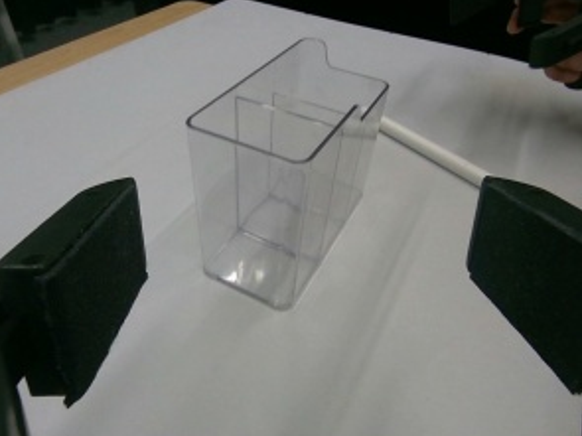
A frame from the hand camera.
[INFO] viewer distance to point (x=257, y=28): 56.8 cm
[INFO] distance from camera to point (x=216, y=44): 52.3 cm
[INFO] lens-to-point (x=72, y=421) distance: 19.0 cm
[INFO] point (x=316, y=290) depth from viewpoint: 25.5 cm
